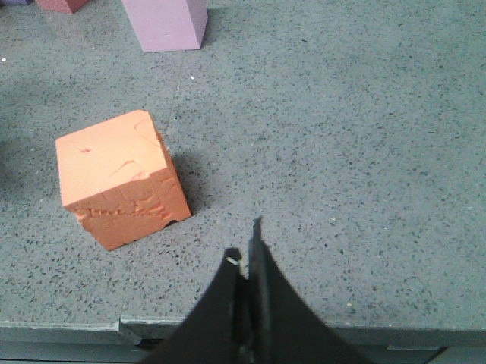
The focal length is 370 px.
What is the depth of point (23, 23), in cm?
48.0
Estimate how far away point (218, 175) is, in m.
0.289
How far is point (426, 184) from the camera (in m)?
0.259
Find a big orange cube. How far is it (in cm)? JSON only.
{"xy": [122, 189], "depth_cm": 22.3}
